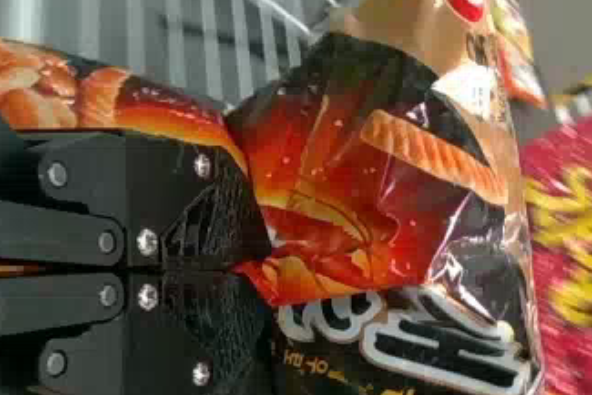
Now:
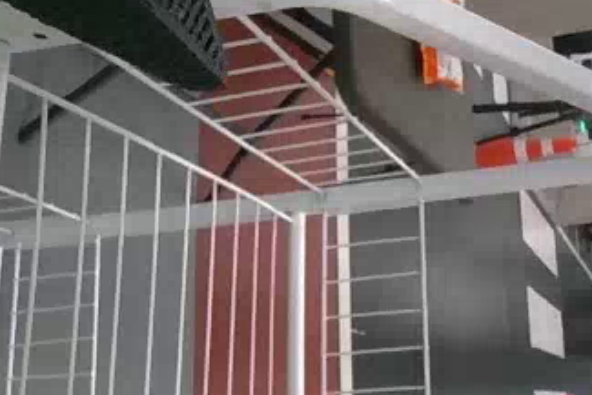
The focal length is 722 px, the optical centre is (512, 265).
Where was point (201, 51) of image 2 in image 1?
moved
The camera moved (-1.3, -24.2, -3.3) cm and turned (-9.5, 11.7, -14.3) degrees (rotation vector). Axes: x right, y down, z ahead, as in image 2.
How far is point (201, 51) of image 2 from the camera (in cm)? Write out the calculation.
Same point in image 1: it moved, so can't triangulate
Estimated depth ≈ 13.2 cm
